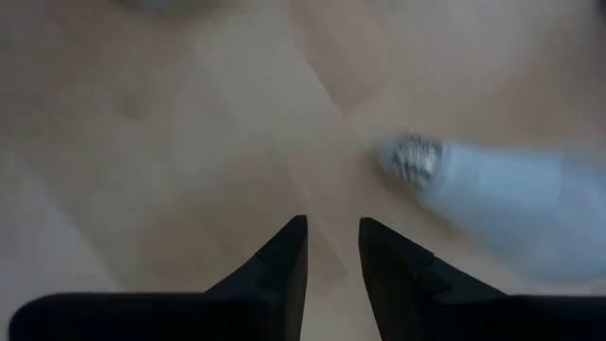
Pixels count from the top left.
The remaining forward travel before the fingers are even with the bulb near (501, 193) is 3.3 cm.
